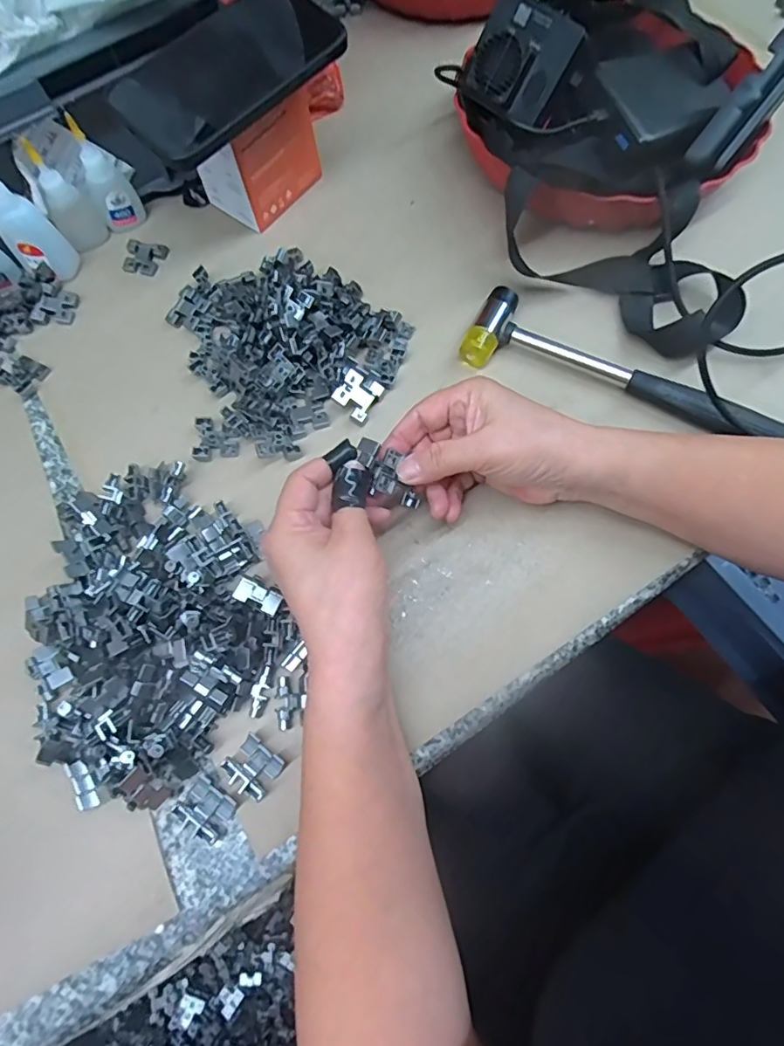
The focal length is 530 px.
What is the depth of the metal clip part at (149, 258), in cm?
44.8
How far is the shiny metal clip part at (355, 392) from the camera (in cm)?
38.5
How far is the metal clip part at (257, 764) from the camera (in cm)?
30.4
